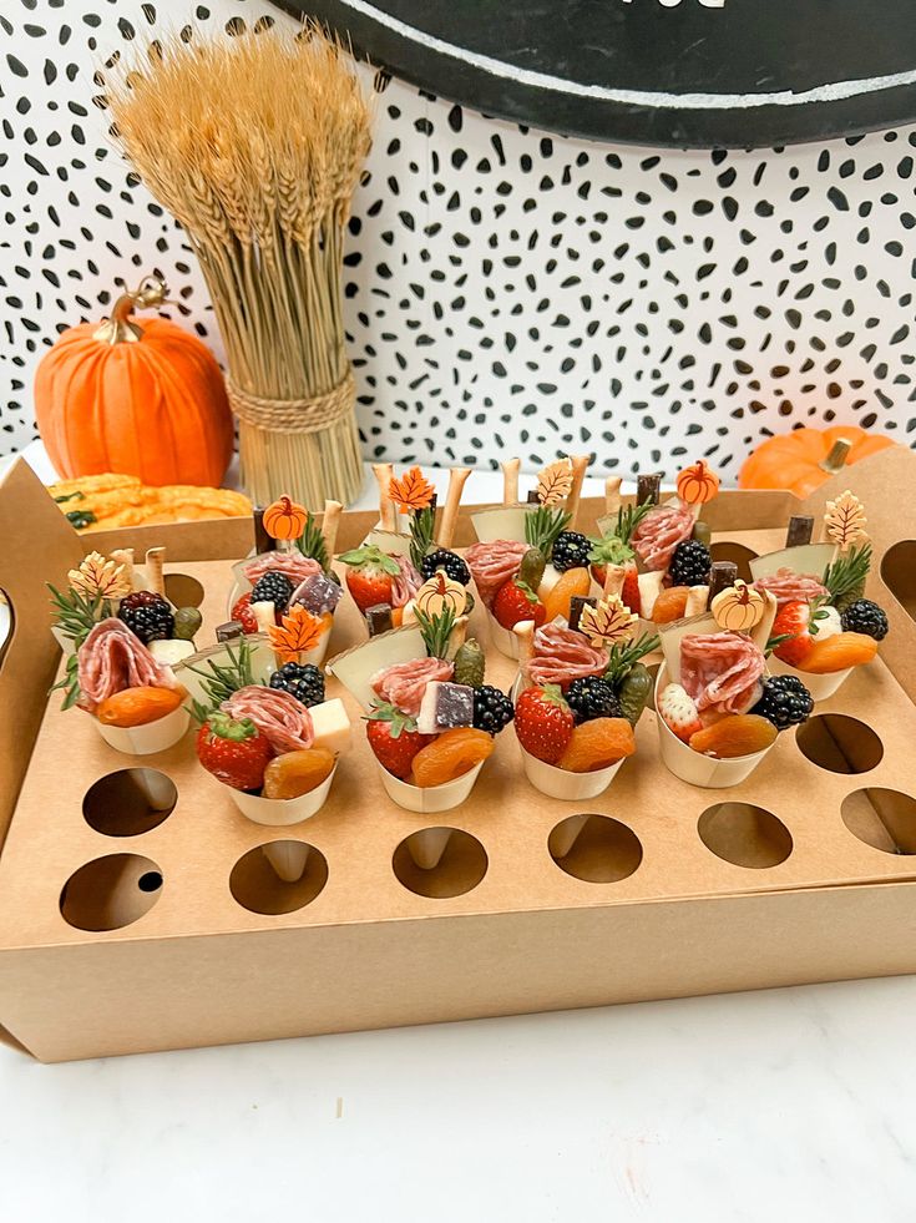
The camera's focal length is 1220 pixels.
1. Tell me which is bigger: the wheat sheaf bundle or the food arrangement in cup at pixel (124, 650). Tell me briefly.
The wheat sheaf bundle.
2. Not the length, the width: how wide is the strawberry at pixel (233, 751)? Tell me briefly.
Something like 1.3 inches.
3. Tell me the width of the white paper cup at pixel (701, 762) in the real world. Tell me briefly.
The white paper cup at pixel (701, 762): about 2.2 inches.
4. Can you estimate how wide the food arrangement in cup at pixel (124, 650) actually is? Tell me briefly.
Probably around 2.9 inches.
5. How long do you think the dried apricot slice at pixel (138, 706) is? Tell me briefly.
I'd guess 1.9 inches.
